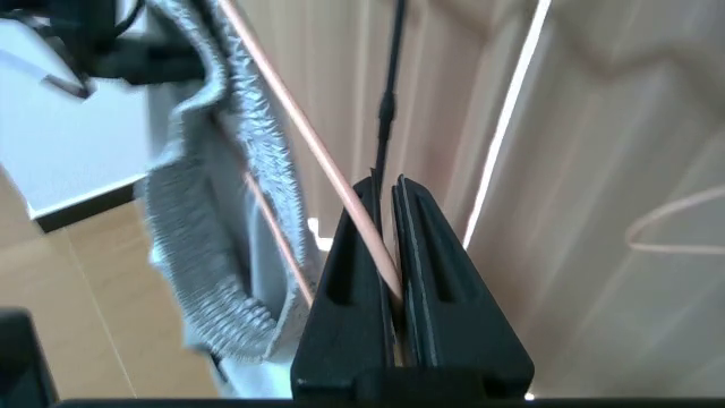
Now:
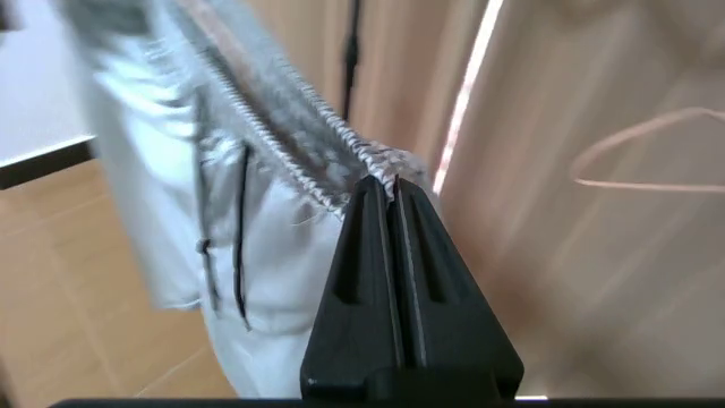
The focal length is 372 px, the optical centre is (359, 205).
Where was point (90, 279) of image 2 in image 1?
[126, 320]
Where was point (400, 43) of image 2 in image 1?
[432, 97]
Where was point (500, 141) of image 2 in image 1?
[534, 189]
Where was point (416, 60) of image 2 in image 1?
[448, 113]
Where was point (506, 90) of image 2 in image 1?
[540, 141]
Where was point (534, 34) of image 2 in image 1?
[566, 91]
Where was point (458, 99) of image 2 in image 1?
[490, 148]
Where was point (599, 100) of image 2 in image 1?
[635, 152]
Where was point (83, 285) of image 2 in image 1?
[120, 326]
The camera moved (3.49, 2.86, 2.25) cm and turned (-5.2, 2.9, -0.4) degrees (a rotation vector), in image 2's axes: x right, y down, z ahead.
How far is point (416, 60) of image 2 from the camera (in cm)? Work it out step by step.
In image 1: (448, 113)
Lens distortion: small
Without the rotation = (448, 113) rotated by (5.2, -2.9, 0.4) degrees = (431, 78)
Disparity in y = 78 − 60 = 18 px
Pixels from centre = 78 − 205 = -127 px
Depth = (focal length × move down − pixels from centre × move ahead) / disparity = (372 × 2.86 − (-127) × 2.25) / 18 = (1063.92 − (-285.75)) / 18 = 1349.67 / 18 = 75.0 cm
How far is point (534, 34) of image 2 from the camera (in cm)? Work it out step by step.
In image 1: (566, 91)
Lens distortion: small
Without the rotation = (566, 91) rotated by (5.2, -2.9, 0.4) degrees = (549, 58)
Disparity in y = 58 − 34 = 24 px
Pixels from centre = 58 − 205 = -147 px
Depth = (focal length × move down − pixels from centre × move ahead) / disparity = (372 × 2.86 − (-147) × 2.25) / 24 = (1063.92 − (-330.75)) / 24 = 1394.67 / 24 = 58.1 cm
